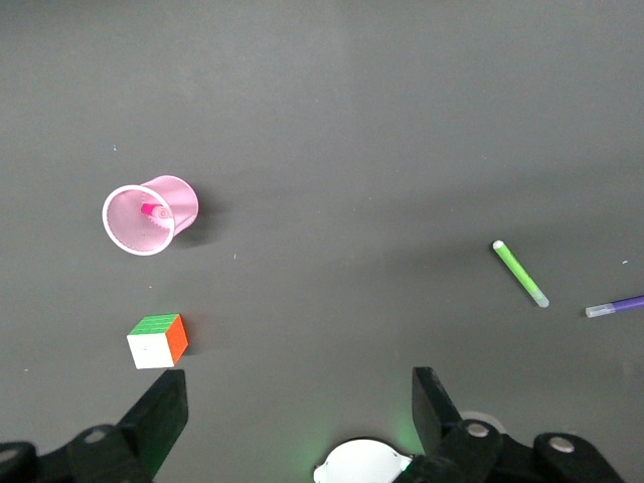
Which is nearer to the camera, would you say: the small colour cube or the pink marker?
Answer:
The pink marker
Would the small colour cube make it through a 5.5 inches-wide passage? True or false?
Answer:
True
